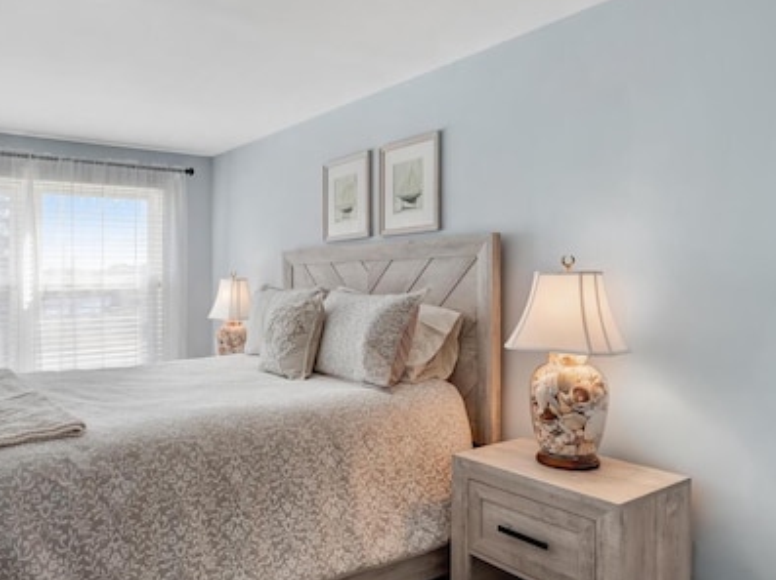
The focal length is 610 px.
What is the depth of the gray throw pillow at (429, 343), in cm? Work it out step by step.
Edges: (434, 305), (415, 383)
Physical size ≈ 35.4 cm
Size in pixels = √((434 − 415)² + (383 − 305)²) = 80 px
Depth = focal length × physical size / size in pixels = 610 × 35.4 / 80 = 269.9 cm
